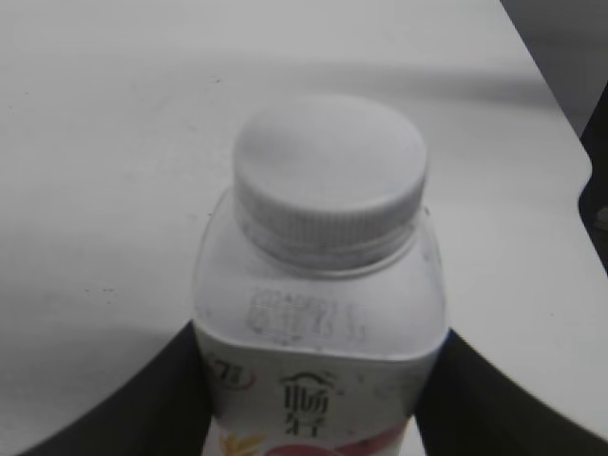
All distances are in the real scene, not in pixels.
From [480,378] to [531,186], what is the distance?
0.669 ft

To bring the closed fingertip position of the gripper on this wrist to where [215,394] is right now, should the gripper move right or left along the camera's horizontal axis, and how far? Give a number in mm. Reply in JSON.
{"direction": "left", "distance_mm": 22}

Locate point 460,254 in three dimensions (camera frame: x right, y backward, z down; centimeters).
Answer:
(7.5, -22.4, 2.0)

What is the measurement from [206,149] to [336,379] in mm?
207

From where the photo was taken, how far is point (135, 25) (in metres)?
0.390

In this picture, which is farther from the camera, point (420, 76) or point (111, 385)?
point (420, 76)

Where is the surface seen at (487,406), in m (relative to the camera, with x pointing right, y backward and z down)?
(0.031, -0.078, 0.032)

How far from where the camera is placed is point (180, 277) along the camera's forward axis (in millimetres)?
208

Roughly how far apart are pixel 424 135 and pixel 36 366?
9.29 inches

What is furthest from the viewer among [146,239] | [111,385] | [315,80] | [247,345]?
[315,80]

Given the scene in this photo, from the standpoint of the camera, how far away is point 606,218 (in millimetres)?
246

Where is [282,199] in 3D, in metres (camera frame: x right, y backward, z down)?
(-0.004, -0.080, -0.002)

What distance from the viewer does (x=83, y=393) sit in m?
0.169

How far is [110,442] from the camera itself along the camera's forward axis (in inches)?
2.73

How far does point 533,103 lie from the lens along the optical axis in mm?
327

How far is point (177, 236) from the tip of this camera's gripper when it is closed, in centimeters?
12.6

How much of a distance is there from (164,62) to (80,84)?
0.200 ft

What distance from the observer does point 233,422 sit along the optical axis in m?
0.102

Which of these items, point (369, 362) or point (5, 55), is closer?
point (369, 362)

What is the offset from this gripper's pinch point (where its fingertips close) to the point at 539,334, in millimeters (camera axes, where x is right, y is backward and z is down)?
(94, -74, 15)

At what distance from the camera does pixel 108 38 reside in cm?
37.0

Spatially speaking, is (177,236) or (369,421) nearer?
(369,421)

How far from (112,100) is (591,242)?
0.292 meters

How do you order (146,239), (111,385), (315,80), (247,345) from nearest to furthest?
(247,345)
(111,385)
(146,239)
(315,80)

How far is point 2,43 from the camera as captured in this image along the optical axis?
0.359 metres

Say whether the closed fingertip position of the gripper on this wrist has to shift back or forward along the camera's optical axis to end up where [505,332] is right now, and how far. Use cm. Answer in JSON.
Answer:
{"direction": "forward", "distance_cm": 7.4}

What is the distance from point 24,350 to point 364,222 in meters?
0.162
